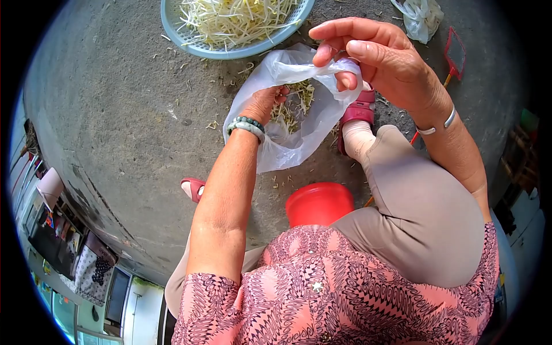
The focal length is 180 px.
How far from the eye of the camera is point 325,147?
500mm

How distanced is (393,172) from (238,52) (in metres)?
0.31

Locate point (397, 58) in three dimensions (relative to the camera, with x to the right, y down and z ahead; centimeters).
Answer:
(9.2, -8.9, 9.7)

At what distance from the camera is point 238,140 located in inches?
10.81

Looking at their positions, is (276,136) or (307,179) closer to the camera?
(276,136)

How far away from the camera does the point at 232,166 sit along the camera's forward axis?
25.4 cm

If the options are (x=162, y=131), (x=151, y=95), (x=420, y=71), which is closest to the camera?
(x=420, y=71)

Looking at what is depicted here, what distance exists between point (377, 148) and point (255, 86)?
0.25 metres

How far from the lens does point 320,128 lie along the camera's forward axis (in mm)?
279

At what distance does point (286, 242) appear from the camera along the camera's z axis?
12.32 inches

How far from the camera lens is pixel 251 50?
0.804 feet

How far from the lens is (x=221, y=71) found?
36.0 centimetres

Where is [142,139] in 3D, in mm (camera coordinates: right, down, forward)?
(-484, -101, 466)

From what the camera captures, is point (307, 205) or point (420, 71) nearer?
point (420, 71)

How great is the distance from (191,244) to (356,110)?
0.42 m

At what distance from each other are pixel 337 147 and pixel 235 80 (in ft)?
1.08

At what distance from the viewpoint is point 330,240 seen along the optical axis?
0.966 ft

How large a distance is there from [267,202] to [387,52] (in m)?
0.60

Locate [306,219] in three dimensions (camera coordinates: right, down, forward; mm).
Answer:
(75, 155, 520)

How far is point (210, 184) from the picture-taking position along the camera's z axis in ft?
0.79

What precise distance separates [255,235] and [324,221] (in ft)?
1.46

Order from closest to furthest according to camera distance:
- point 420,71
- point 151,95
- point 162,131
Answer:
1. point 420,71
2. point 151,95
3. point 162,131
